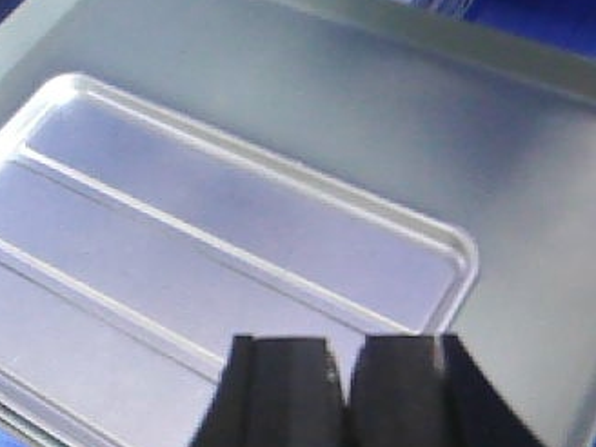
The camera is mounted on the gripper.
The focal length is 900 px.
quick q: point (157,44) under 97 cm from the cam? yes
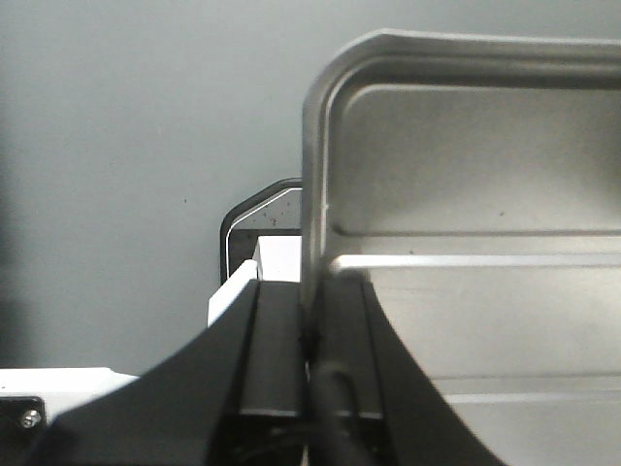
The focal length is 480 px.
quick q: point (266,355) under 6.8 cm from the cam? no
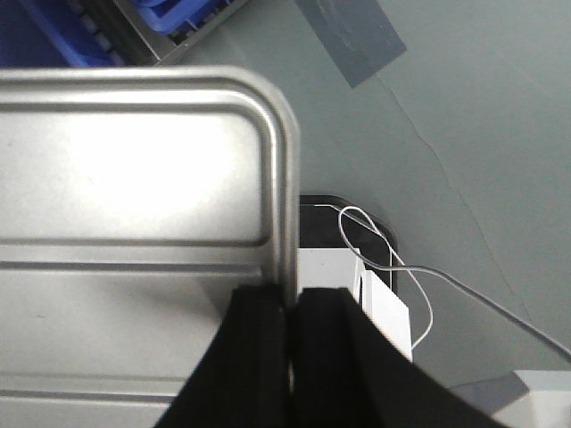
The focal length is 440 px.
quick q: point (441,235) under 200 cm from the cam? yes
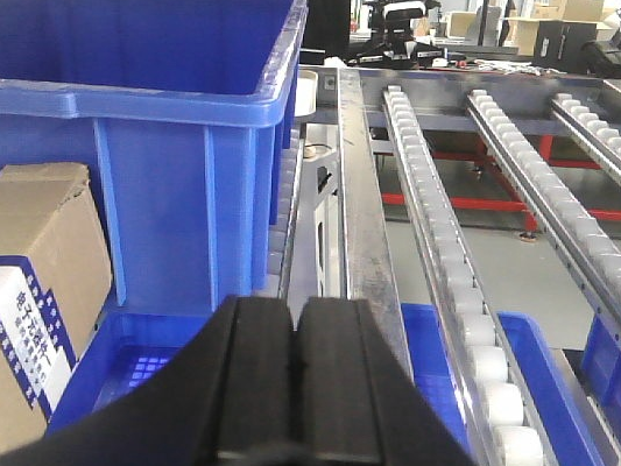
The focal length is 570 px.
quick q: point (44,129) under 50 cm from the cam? yes
